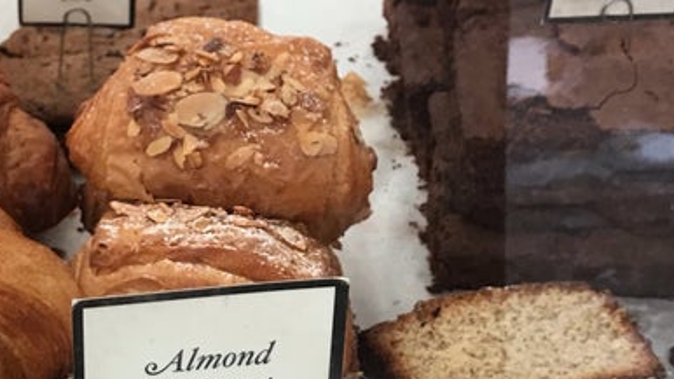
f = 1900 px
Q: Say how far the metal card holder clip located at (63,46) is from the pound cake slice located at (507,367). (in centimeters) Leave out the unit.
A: 24.8
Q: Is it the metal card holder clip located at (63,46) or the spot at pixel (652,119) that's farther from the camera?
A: metal card holder clip located at (63,46)
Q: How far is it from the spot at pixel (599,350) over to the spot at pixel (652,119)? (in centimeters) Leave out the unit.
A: 8.5
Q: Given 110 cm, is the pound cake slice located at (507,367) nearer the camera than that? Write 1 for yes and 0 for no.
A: 1
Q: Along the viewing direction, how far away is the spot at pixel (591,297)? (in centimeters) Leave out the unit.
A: 70.5
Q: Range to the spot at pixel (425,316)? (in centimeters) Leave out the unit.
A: 69.6
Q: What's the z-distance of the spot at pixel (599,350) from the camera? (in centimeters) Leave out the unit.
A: 68.2
